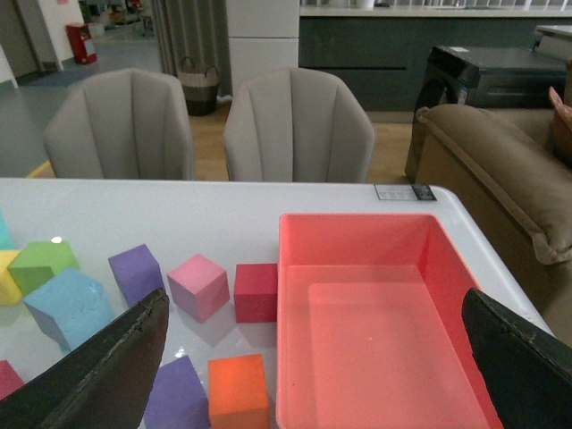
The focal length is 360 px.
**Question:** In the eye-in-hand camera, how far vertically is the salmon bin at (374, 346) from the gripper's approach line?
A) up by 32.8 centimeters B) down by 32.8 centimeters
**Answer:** B) down by 32.8 centimeters

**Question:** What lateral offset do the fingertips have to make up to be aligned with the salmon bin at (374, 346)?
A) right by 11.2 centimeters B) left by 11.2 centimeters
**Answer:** A) right by 11.2 centimeters

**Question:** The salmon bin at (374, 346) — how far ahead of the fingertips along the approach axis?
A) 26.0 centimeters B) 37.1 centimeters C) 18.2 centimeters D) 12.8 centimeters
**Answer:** A) 26.0 centimeters

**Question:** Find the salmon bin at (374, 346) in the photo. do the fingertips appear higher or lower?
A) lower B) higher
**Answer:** B) higher

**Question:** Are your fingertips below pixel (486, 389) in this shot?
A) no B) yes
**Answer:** A) no

